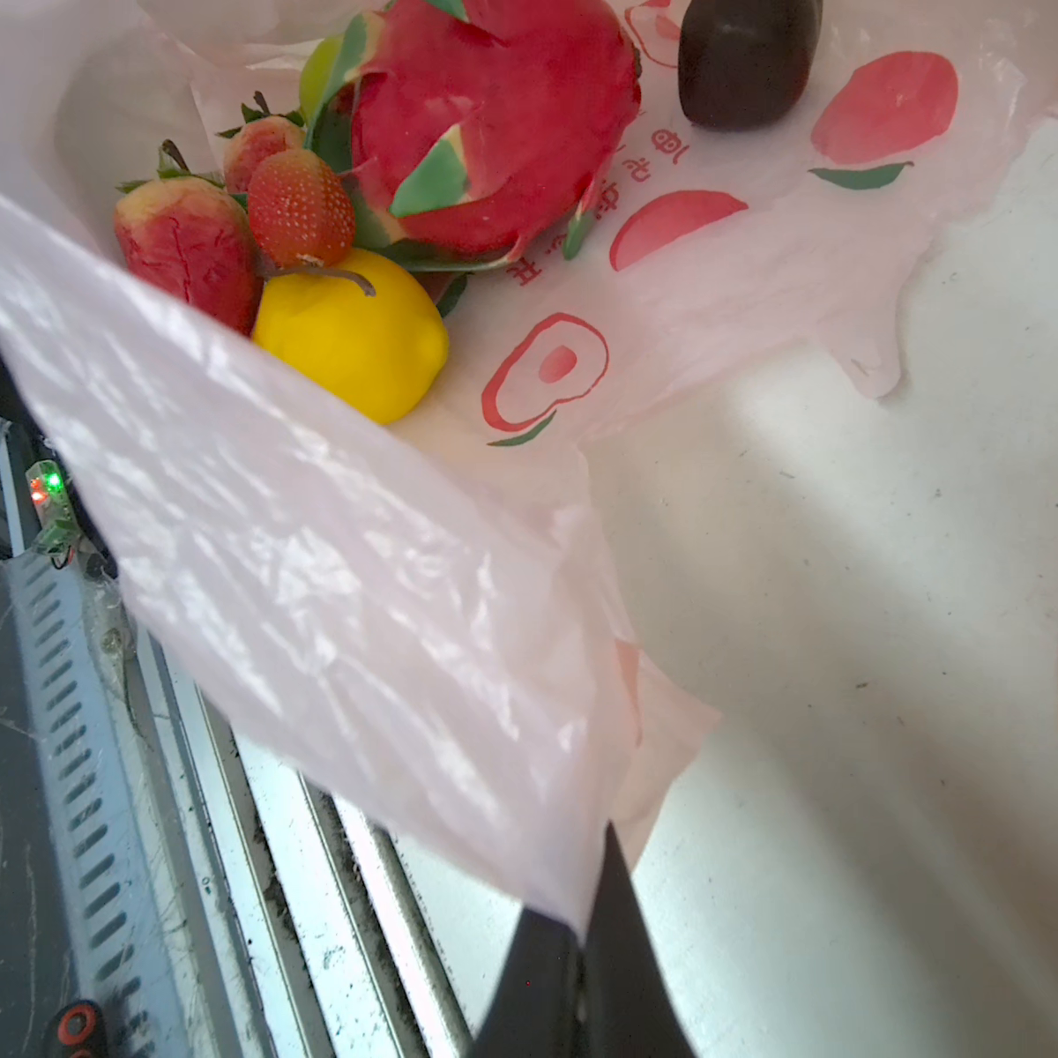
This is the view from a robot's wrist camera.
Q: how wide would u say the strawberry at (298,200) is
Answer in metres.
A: 0.035 m.
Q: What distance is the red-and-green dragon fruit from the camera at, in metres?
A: 0.211 m.
